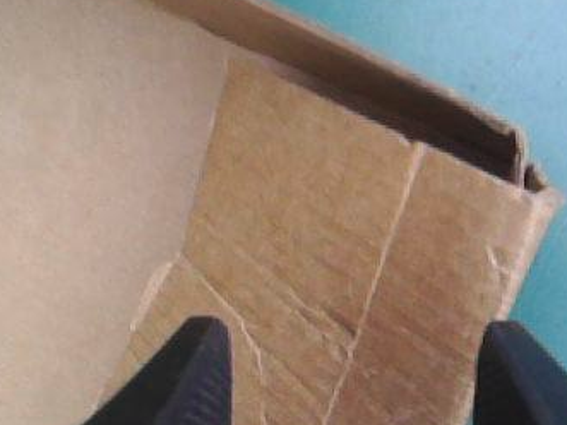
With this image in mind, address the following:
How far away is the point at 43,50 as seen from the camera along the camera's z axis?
11.75 inches

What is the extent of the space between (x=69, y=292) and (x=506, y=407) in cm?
22.4

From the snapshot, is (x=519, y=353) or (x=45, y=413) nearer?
(x=519, y=353)

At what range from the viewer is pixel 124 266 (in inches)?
11.67

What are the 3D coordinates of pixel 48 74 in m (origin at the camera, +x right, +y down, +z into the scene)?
(-0.081, -0.048, 0.299)

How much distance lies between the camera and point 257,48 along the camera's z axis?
0.274 meters

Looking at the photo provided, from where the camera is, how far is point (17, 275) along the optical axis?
0.306m

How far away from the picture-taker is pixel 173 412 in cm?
9.3

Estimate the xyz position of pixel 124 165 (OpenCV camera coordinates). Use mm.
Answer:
(-54, -16, 294)

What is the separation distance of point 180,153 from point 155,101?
0.065ft

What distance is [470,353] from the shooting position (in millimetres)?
169

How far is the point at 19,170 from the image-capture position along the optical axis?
0.304m

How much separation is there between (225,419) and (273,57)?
17.4cm

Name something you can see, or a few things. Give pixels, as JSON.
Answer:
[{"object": "box", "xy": [312, 302]}]

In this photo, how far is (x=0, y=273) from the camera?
0.308m

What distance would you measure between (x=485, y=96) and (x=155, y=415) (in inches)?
7.73

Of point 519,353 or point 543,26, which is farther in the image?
point 543,26
